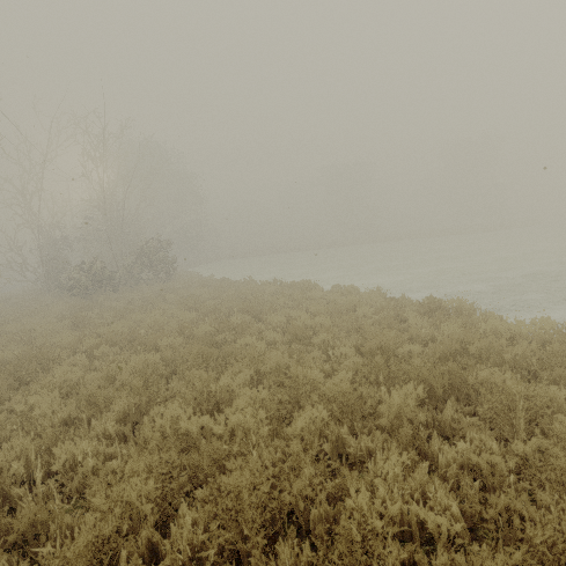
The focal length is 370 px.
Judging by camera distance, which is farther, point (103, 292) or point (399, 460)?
point (103, 292)

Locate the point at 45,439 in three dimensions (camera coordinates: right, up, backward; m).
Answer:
(-3.13, -2.08, -5.34)

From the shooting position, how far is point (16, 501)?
4659mm

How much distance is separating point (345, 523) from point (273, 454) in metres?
1.59

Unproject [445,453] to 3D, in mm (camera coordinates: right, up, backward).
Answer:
(1715, -1787, -3796)

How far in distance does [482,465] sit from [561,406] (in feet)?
5.23

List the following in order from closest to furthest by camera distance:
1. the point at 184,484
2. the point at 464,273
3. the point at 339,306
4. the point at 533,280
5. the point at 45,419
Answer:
the point at 184,484
the point at 45,419
the point at 339,306
the point at 533,280
the point at 464,273

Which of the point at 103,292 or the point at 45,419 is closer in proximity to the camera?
the point at 45,419

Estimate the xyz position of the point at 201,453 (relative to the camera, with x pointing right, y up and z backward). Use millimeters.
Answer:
(-939, -2021, -4587)

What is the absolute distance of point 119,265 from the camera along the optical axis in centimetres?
3094

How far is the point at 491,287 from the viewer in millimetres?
13404

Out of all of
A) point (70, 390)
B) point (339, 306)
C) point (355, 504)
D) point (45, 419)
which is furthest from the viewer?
point (339, 306)

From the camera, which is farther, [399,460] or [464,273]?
[464,273]

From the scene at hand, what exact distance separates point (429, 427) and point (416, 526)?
6.02ft

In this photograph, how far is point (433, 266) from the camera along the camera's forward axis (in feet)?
73.6

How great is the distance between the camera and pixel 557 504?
3.02 metres

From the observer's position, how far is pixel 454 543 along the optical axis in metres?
3.11
